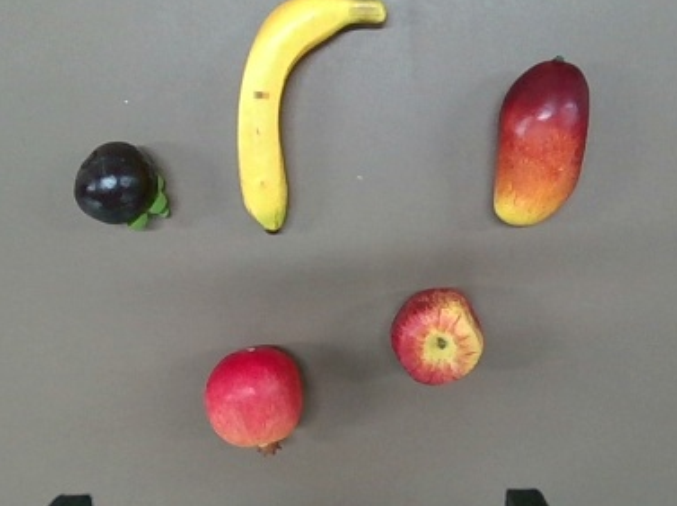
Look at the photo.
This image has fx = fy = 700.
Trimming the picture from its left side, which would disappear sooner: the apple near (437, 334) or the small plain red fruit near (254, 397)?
The small plain red fruit
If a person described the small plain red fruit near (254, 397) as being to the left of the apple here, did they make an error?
No
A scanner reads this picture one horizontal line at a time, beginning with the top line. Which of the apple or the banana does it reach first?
The banana
